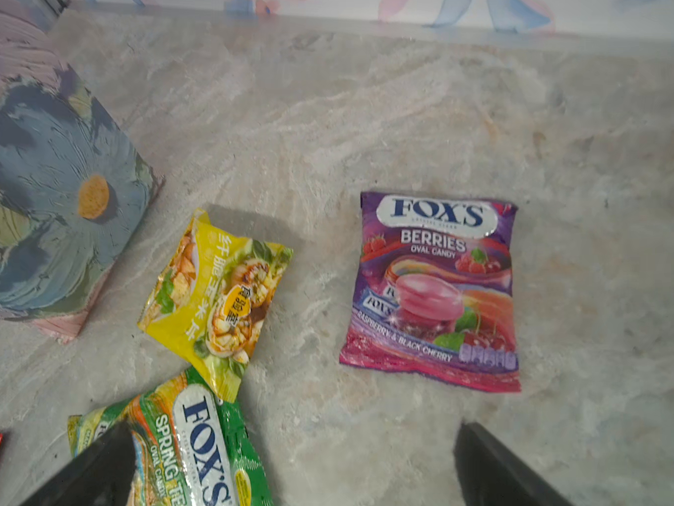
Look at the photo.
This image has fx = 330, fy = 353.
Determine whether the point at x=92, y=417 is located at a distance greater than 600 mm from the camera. No.
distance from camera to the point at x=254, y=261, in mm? Around 282 mm.
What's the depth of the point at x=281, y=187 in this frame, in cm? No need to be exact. Around 36 cm.
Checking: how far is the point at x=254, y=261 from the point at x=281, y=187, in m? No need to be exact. Around 0.11 m.
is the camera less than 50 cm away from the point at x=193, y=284 Yes.
